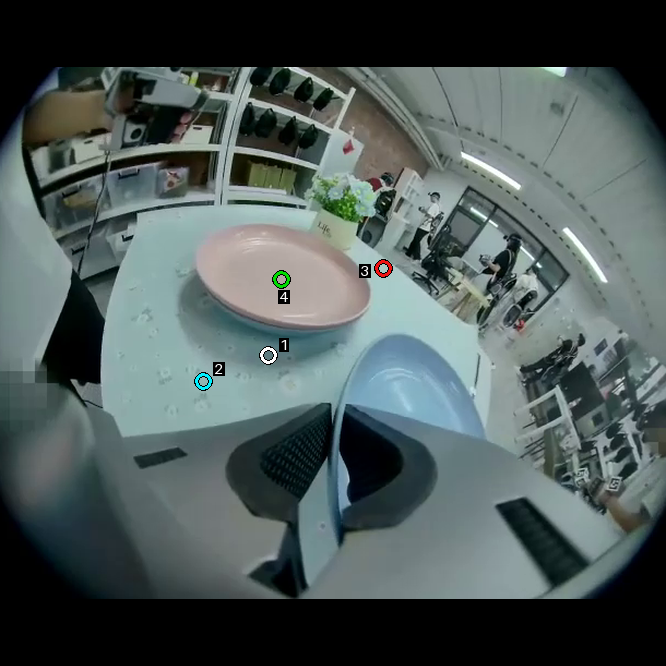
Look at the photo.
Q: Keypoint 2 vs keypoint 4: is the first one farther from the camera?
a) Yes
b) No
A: b
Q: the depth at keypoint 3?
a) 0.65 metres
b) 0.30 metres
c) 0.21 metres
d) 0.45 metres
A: d
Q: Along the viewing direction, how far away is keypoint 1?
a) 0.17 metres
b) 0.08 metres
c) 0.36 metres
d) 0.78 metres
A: a
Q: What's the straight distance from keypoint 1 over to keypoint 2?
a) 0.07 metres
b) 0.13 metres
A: a
